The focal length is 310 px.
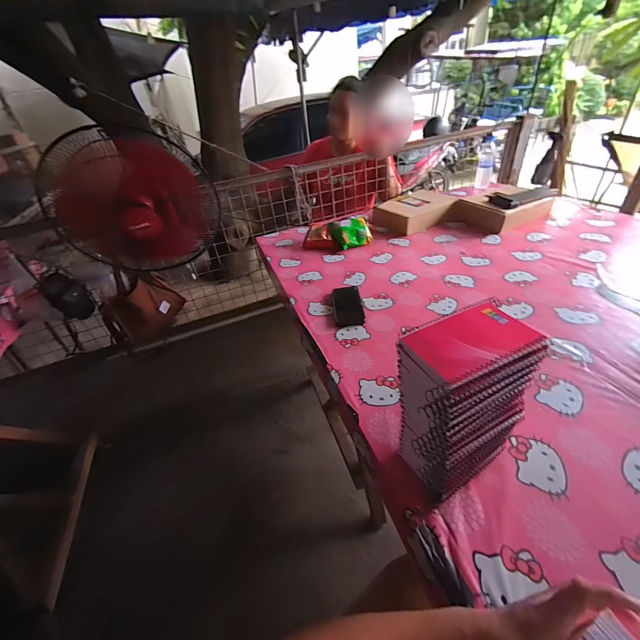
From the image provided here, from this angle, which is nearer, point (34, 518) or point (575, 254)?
point (575, 254)

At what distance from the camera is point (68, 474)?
3.938 feet

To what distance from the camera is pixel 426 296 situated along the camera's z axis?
2.747 ft

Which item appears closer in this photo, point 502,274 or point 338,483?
point 502,274

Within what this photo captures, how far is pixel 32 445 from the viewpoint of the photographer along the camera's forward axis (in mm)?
1102

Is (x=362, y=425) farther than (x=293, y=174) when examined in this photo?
No

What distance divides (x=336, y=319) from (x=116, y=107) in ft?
3.786

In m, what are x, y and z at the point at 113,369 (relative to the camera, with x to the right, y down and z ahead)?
(-0.953, 0.227, 1.416)

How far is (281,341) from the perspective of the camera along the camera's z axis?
188.5cm

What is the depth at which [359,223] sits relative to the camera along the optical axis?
114.5 centimetres

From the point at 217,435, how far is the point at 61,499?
0.607 metres

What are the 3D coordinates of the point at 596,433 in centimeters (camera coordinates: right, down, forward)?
(44.5, 18.3, 49.4)

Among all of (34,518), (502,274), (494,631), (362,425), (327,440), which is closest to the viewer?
(494,631)

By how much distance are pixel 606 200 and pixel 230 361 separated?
7.420 ft

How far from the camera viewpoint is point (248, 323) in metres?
1.760

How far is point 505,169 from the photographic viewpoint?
5.314 feet

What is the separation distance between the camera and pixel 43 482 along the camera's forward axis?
3.708 feet

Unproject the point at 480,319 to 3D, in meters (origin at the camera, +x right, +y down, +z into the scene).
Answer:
(0.189, -0.001, 0.362)

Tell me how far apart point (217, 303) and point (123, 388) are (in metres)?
0.634

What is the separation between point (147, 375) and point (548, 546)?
1.647m

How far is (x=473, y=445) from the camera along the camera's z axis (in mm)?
386

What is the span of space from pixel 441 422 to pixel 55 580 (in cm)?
148.6

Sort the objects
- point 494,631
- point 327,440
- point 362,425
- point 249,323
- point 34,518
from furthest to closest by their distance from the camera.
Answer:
point 249,323
point 327,440
point 34,518
point 362,425
point 494,631
